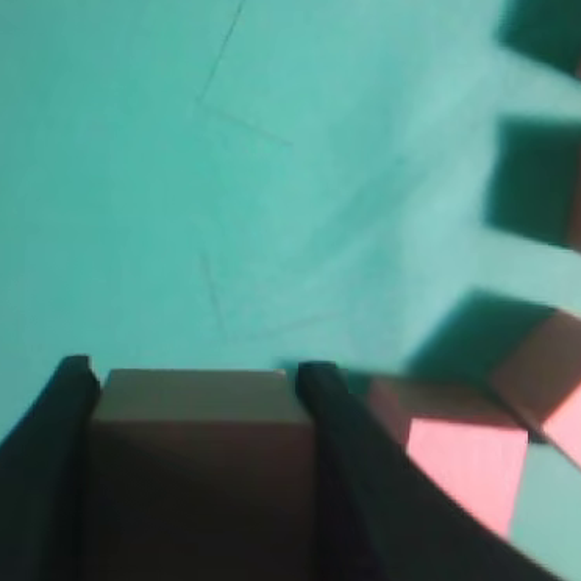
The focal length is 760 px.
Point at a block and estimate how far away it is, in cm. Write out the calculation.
Position in the image: (199, 477)
Opposite edges: (83, 481), (316, 481)
Size in pixels = 316 − 83 = 233 px
Real size ≈ 2.8 cm
Distance from the camera = focal length × real size ÷ size in pixels = 760 × 2.8 ÷ 233 = 9.1 cm
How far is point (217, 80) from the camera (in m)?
0.20
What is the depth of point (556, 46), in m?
0.21
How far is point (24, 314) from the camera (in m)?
0.21
